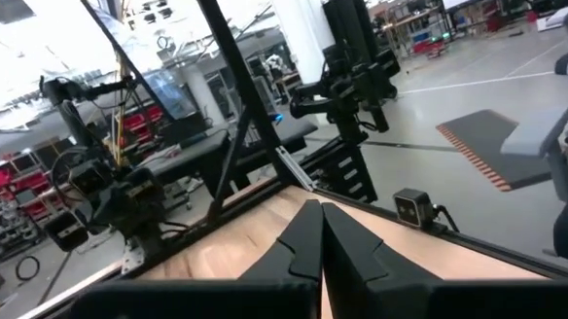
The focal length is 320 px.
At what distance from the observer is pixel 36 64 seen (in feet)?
14.624

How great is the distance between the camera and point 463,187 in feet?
6.607

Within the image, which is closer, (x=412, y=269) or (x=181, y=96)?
(x=412, y=269)

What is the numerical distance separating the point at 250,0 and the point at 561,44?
13.618ft

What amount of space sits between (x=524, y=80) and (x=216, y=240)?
3.716 metres

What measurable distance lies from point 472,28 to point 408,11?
115.5 cm

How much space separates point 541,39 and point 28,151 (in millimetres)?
7303

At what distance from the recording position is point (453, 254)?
15.21 inches

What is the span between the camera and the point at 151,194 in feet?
1.943

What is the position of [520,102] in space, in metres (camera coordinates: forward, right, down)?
(2.744, 2.124, -0.511)

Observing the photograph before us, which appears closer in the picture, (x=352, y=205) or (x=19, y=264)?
(x=352, y=205)

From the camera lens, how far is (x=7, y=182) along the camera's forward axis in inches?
177.90

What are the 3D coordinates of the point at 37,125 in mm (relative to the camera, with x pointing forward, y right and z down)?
(4538, -3521, -480)

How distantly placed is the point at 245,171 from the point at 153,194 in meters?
0.478

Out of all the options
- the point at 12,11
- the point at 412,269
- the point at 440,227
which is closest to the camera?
the point at 412,269

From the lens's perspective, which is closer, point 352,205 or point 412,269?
point 412,269

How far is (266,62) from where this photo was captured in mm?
5028

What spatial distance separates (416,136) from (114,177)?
2915mm

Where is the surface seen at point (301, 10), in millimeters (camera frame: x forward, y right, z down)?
(4572, 264, -2178)

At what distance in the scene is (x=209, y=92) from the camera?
5.084 m

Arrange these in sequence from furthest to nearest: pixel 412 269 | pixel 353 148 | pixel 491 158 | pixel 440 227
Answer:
pixel 491 158 → pixel 353 148 → pixel 440 227 → pixel 412 269

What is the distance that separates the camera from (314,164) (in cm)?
90.2

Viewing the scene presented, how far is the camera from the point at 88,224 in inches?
20.62
